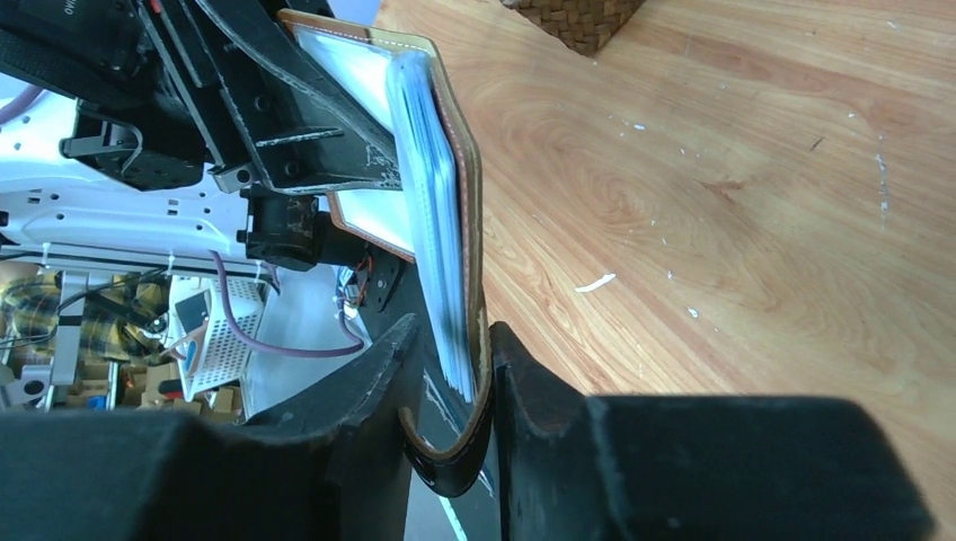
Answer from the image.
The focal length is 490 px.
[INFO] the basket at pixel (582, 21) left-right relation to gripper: Right
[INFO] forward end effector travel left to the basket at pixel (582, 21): 25.1cm
